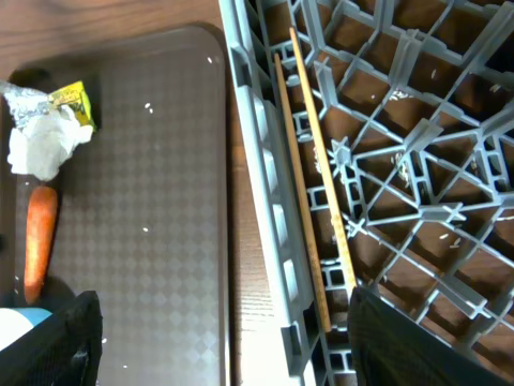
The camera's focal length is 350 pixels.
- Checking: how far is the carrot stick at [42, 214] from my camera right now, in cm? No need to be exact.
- 39 cm
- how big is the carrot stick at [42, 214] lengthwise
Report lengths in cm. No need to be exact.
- 13 cm
